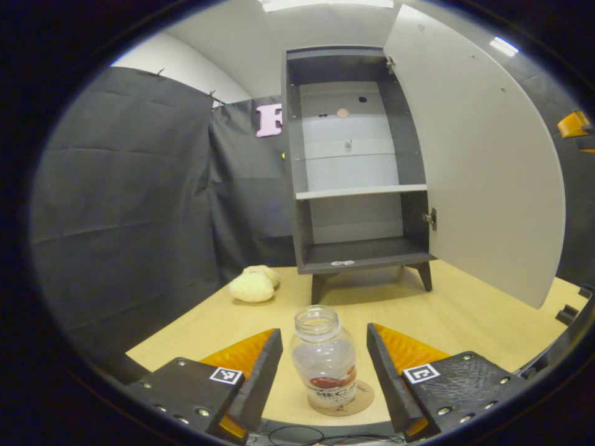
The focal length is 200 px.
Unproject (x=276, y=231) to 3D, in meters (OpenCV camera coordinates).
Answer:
(-0.113, 0.050, 1.033)

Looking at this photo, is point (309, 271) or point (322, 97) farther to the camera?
point (322, 97)

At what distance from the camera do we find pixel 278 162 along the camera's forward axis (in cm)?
111.2

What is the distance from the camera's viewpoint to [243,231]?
1.055 m

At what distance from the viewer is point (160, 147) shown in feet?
2.556

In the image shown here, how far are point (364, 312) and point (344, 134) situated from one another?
2.244 ft

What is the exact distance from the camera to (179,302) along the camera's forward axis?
774 mm

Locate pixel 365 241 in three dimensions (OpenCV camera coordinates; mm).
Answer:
(238, 73, 659)

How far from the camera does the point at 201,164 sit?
1073 mm

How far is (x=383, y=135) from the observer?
0.644 meters

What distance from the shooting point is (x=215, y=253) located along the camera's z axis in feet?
3.582

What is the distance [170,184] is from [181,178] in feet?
0.307

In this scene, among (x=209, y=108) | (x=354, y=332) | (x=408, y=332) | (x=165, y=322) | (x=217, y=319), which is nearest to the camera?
(x=408, y=332)

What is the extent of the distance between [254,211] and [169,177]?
51.9 cm

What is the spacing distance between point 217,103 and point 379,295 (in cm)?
181.4

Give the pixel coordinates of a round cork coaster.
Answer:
[359,401]

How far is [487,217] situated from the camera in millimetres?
198

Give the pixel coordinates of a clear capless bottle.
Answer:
[326,356]

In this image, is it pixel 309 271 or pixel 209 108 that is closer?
pixel 309 271

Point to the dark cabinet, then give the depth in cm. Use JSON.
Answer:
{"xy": [356, 161], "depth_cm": 67.2}
